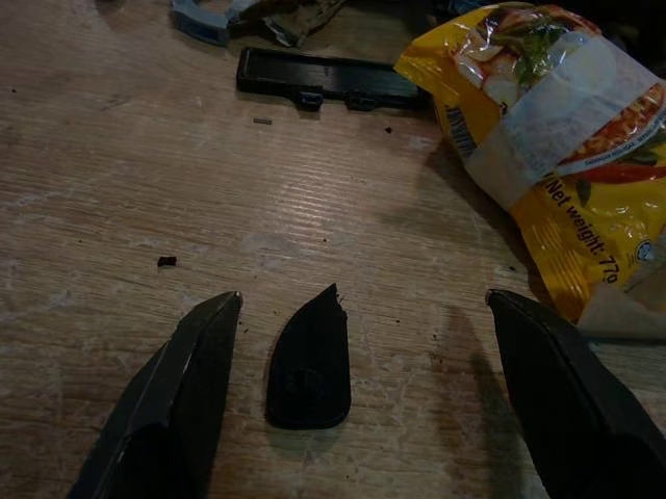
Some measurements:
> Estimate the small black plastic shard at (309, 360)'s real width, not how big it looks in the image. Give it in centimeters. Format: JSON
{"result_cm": 1.9}
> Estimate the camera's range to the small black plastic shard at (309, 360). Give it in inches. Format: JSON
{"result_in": 4.2}
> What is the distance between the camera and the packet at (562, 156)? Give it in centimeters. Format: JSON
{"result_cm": 12.7}
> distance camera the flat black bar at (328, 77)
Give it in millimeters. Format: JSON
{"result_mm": 189}
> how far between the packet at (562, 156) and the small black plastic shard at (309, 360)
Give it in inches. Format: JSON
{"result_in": 3.7}
